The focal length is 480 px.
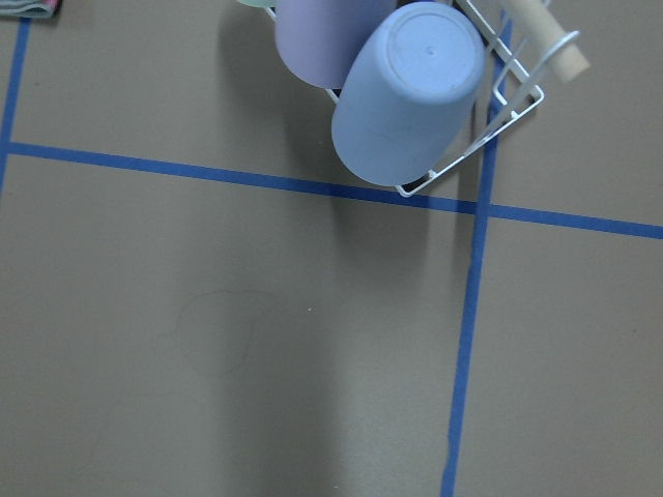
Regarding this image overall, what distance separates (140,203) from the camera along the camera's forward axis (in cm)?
39.5

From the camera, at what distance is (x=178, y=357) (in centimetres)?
38.7

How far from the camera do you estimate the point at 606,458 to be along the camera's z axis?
36.5 cm

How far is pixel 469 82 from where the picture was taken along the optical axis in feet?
0.775

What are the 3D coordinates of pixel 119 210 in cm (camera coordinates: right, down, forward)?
(-17.6, -3.0, 39.6)

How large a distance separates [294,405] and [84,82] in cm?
32.2

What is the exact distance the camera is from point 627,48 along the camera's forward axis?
1.219ft

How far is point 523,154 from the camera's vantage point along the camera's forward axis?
0.375 metres

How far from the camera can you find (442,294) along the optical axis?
1.230ft

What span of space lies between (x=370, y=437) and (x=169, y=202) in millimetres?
249

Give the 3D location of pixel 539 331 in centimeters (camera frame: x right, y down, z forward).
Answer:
(16.1, 6.6, 37.1)

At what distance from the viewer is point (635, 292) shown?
367 millimetres

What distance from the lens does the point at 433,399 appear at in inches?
14.74

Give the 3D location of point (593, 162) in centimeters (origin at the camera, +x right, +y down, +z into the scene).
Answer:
(20.3, -6.6, 37.1)

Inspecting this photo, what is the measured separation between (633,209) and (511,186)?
9.4cm

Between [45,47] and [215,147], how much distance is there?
0.574 ft

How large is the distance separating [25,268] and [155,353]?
135mm

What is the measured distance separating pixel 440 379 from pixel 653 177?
226mm
